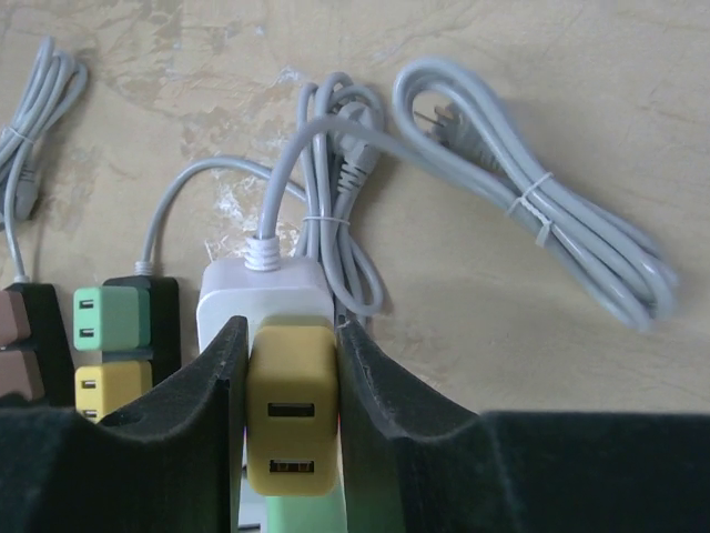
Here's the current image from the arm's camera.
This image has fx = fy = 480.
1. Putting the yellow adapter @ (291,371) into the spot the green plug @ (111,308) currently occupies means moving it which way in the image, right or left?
Left
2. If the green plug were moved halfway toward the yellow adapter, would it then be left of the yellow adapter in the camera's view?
Yes
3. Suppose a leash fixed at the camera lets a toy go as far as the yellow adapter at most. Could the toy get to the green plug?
No
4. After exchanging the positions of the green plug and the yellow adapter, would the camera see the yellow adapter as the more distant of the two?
Yes
